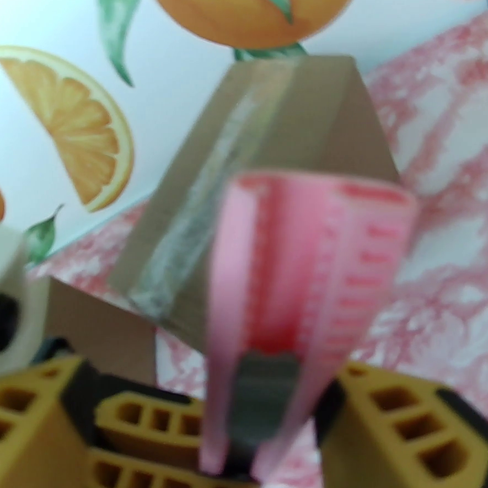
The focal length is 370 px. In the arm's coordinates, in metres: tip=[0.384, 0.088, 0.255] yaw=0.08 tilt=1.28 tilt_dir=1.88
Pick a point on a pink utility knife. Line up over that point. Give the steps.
Pink utility knife: at (309, 251)
Going straight down, the gripper lands at: (383, 412)
Gap right in the picture: about 0.042 m (measured in the arm's xy plane; from this camera angle, the point appears left of the landing spot)
Gap up in the picture: about 0.012 m
Picture right, in the arm's axes = (cos(yaw), sin(yaw)) = (cos(0.08), sin(0.08)) = (0.997, 0.080)
Picture up, in the arm's axes = (-sin(yaw), cos(yaw)) = (-0.080, 0.997)
Move = gap right * picture right + gap up * picture up = 0.042 * (0.997, 0.080) + 0.012 * (-0.080, 0.997) = (0.041, 0.015) m
Goal = tip + move = (0.384, 0.088) + (0.041, 0.015) = (0.425, 0.103) m
Distance to move = sqrt(0.041^2 + 0.015^2) = 0.044 m
Lined up already (within 0.02 m)? 0.044 >= 0.02, so no
